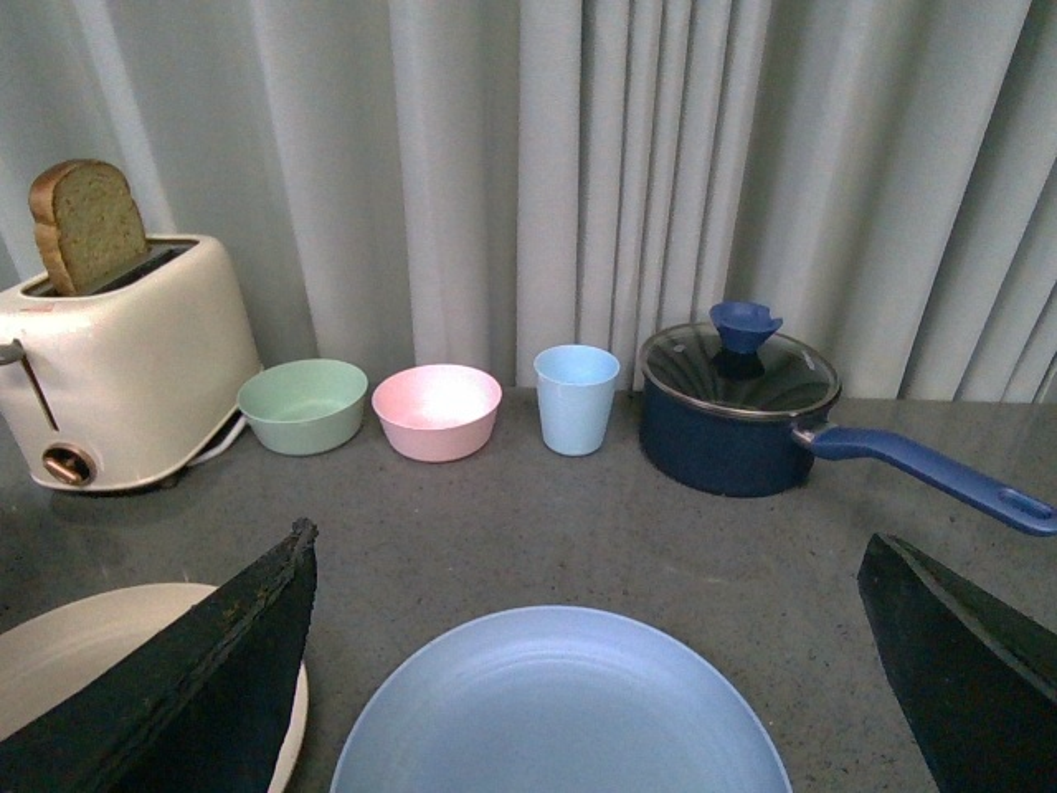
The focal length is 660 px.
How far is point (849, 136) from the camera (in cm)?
56.4
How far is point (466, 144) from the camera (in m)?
0.582
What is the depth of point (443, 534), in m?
0.506
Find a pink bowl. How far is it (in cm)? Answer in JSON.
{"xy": [435, 408], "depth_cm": 64.3}
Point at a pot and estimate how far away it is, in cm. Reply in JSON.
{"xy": [739, 397], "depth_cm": 51.8}
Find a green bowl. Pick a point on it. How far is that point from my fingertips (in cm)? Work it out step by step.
Where the fingertips would meet: pixel (580, 552), depth ≈ 10.0 cm
Green bowl: pixel (303, 405), depth ≈ 65.3 cm
Forward = object depth − fingertip depth = 65.3 − 10.0 = 55.3 cm
Right of the fingertips ≈ -23.2 cm
Down from the fingertips ≈ -2.1 cm
Total distance = √(forward² + right² + down²) = √(55.3² + (-23.2)² + (-2.1)²) = 60.0 cm
